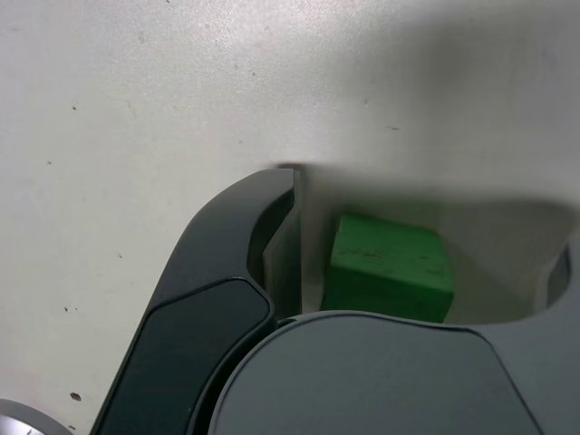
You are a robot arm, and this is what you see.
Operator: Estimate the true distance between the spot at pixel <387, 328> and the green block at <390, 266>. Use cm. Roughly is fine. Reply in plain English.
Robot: Looks like 6 cm.
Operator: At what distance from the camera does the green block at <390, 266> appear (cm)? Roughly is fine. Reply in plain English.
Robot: 12 cm from the camera.
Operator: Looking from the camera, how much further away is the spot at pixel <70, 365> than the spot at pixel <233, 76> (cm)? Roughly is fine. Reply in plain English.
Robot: By about 11 cm.
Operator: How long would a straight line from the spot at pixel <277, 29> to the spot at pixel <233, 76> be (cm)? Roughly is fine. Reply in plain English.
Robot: Somewhere around 2 cm.
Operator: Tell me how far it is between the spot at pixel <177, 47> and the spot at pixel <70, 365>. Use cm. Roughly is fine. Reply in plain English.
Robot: Close to 22 cm.
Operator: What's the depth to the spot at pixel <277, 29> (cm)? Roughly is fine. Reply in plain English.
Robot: 12 cm.
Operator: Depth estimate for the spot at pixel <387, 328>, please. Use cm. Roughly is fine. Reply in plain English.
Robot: The spot at pixel <387, 328> sits about 6 cm away.
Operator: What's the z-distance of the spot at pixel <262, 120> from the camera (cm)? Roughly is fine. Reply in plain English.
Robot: Roughly 13 cm.
